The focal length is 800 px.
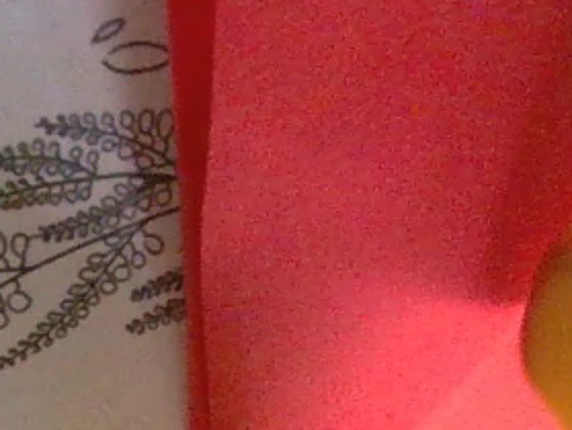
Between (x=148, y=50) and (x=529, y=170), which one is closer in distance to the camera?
(x=148, y=50)

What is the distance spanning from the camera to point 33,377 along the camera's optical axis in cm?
7.0

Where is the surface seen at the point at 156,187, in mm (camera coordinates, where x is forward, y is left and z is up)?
(69, 11, 2)

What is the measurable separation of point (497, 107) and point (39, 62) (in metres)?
0.047

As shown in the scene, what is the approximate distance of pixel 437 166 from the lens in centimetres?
8.3

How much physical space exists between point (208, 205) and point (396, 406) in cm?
4.0

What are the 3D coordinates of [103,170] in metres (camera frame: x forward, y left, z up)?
(0.066, 0.015, 0.004)

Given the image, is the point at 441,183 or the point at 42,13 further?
the point at 441,183

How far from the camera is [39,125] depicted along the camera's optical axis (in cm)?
6.2

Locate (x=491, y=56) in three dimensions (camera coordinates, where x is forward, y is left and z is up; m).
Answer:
(0.081, -0.020, 0.016)

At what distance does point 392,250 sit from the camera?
0.275ft

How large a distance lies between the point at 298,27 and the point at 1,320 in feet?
0.115

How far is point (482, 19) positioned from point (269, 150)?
0.025 metres

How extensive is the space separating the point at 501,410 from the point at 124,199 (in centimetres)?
6.4

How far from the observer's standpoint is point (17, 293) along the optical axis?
6.6cm

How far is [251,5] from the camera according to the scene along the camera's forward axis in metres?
0.065

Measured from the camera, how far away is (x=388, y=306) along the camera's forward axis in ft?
0.285

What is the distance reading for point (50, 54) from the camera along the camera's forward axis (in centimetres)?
6.0

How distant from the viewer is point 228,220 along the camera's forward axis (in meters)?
0.072
